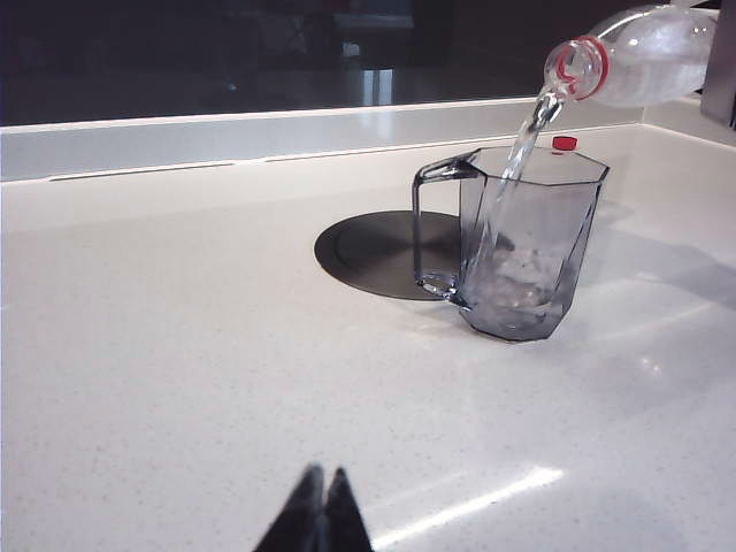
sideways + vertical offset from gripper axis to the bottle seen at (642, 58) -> right by 6.0 inches, up by 1.8 inches
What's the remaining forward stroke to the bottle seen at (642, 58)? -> 9.8 inches
